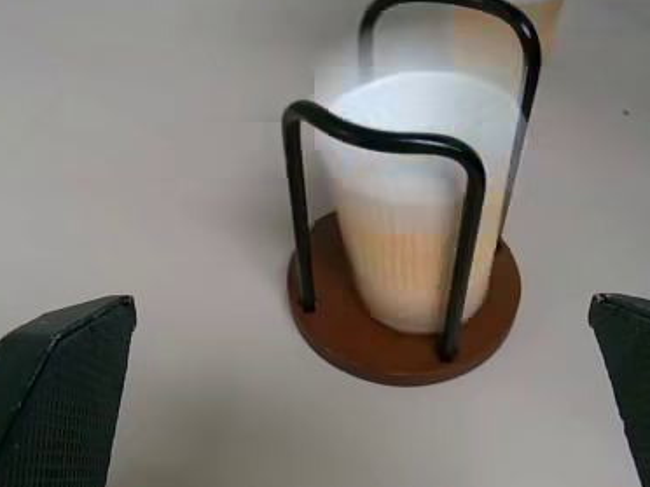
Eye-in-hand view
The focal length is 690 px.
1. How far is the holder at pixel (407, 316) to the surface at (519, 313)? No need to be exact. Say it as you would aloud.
Five centimetres
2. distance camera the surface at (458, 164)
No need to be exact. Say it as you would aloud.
Twenty-two centimetres
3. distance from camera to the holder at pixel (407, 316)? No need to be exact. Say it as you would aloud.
Twenty-eight centimetres
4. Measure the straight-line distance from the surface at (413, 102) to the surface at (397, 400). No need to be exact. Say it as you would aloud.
Twelve centimetres
